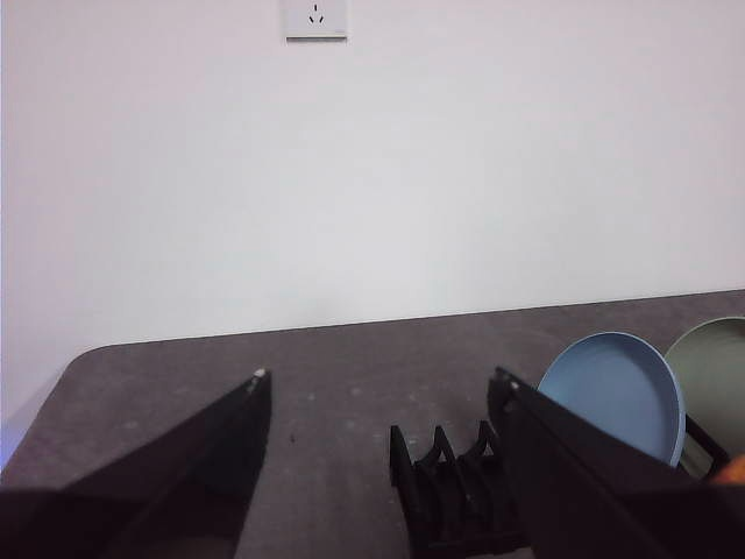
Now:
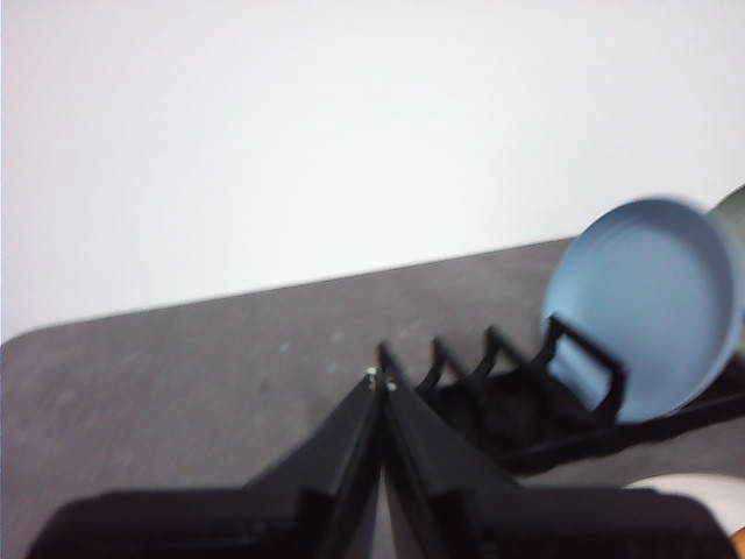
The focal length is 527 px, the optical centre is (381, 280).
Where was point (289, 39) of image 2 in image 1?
[340, 125]
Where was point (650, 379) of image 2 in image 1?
hidden
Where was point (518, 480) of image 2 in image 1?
[489, 556]
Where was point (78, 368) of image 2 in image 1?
[140, 396]
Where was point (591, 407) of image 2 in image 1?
hidden
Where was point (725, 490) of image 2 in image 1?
out of view
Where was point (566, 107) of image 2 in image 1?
[581, 193]
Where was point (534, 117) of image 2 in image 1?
[551, 200]
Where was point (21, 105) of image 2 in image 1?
[107, 166]
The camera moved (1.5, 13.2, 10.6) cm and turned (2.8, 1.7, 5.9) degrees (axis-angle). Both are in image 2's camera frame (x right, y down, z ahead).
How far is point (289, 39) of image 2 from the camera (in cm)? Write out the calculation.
Same point in image 1: (340, 125)
Lens distortion: small
Without the rotation = (340, 125) rotated by (-2.8, -1.7, -5.9) degrees = (311, 158)
Disparity in y = 158 - 39 = 119 px
Pixels from centre = 158 - 280 = -122 px
Depth = (focal length * move down - pixels from centre * move ahead) / disparity = (527 * 13.2 - (-122) * 10.6) / 119 = (6956.4 - (-1293.2)) / 119 = 8249.6 / 119 = 69.3 cm
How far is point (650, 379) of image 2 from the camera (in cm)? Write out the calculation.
Same point in image 1: hidden, so can't triangulate
Depth by eye ≈ 43.5 cm
